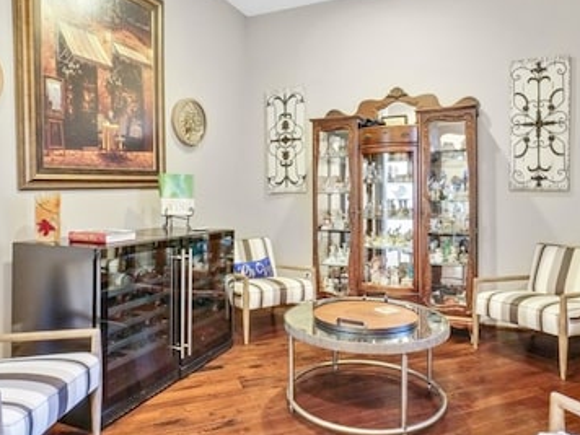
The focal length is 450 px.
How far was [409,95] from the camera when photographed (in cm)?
398

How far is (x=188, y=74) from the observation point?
3.86m

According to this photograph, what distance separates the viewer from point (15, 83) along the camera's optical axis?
249 centimetres

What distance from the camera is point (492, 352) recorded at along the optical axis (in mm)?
3289

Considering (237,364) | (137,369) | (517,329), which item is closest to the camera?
(137,369)

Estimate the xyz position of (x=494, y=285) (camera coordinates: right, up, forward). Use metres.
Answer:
(1.71, -0.56, 3.77)

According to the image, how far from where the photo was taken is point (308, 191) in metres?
4.44

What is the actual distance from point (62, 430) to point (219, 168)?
2549 millimetres

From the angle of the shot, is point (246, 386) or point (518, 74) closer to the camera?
point (246, 386)

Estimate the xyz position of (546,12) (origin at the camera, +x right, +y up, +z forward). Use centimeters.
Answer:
(203, 162, 346)

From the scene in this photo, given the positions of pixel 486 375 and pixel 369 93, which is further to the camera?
pixel 369 93

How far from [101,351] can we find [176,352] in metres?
0.65

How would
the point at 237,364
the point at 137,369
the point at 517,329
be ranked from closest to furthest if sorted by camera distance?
1. the point at 137,369
2. the point at 237,364
3. the point at 517,329

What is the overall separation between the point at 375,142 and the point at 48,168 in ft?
8.24

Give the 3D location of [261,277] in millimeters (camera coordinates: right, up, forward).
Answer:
(-256, -538, 4136)

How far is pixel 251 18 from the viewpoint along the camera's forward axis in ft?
15.2

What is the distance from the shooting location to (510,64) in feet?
11.8

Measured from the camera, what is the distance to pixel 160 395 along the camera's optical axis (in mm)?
2700

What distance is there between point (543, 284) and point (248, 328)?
230 cm

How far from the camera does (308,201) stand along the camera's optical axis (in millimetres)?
4448

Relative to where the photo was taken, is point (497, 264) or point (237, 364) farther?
point (497, 264)

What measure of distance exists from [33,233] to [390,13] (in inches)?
133

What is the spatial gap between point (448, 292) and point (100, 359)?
107 inches
